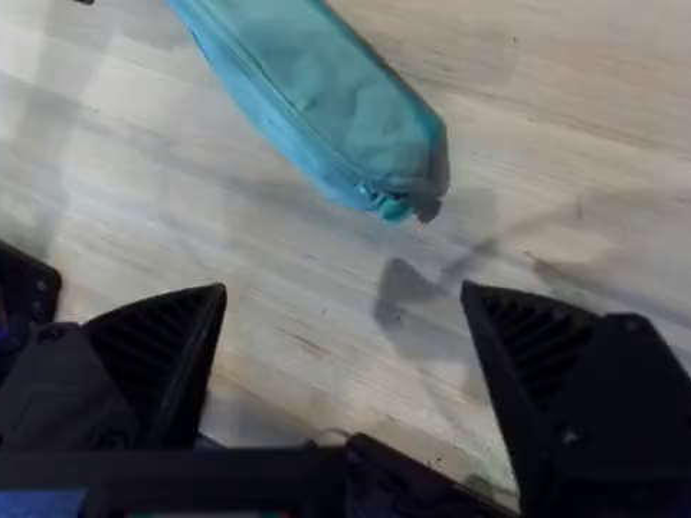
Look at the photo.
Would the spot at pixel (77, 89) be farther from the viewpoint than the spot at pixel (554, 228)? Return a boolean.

true

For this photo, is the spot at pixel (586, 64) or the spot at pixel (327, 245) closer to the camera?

the spot at pixel (586, 64)

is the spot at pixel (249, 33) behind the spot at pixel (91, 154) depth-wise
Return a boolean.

false

